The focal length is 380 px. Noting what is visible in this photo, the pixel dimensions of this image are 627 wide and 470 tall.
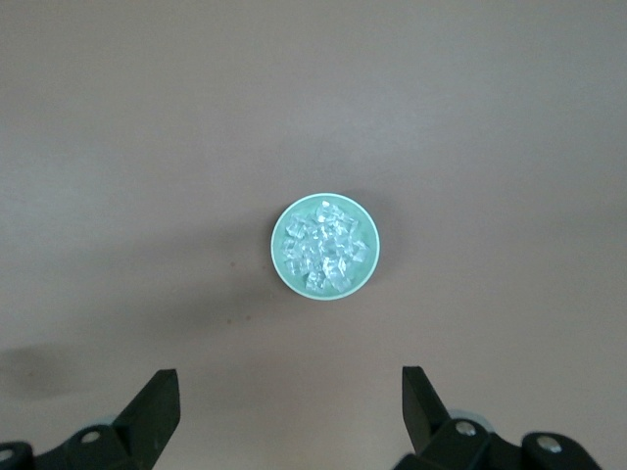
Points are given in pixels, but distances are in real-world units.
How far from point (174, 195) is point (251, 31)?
231 mm

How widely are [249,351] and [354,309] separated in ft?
0.532

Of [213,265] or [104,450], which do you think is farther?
[213,265]

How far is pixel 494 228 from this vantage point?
515 mm

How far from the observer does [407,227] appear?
51.5 centimetres

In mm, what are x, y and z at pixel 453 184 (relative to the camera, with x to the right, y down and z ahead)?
(183, -69, 505)

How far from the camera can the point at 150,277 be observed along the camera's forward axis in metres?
0.526

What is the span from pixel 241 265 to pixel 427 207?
26.6 cm

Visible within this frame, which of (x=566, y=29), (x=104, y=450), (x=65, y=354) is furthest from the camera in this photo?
(x=65, y=354)

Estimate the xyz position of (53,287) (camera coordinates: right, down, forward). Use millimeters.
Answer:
(-369, 72, 528)

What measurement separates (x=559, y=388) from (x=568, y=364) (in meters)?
0.039

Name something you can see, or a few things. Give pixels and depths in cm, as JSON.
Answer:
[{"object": "ice", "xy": [323, 249], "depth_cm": 48.7}]

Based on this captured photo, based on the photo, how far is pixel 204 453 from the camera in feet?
1.881

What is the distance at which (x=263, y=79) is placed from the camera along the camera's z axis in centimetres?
48.2

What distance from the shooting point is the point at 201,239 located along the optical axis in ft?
1.697

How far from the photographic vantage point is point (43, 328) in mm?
539

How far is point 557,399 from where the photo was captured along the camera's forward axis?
0.559 meters
